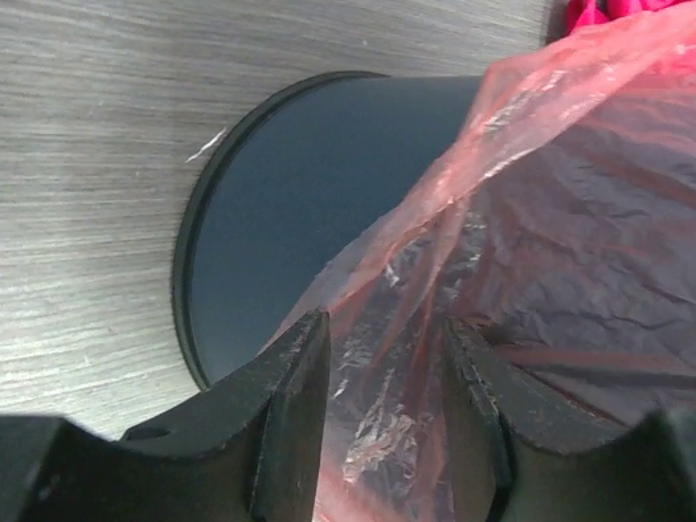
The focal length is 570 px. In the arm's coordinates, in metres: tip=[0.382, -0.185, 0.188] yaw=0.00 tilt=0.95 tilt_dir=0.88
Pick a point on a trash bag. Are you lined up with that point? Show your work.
Trash bag: at (675, 219)
Where the gripper would land if lowered vertically: (383, 323)
Offset right in the image ≈ 0.031 m
Offset up in the image ≈ 0.031 m
Image right, in the arm's axes = (cos(yaw), sin(yaw)) = (cos(0.00), sin(0.00)) = (1.000, 0.000)
Image up, in the arm's axes = (-sin(yaw), cos(yaw)) = (0.000, 1.000)
Move = offset right × image right + offset up × image up = 0.031 × (1.000, 0.000) + 0.031 × (0.000, 1.000) = (0.031, 0.031) m
New position = tip + move = (0.382, -0.185) + (0.031, 0.031) = (0.413, -0.154) m
Length of the move = √(0.031² + 0.031²) = 0.044 m
Lined up (within 0.02 m)? 0.044 ≥ 0.02, so no
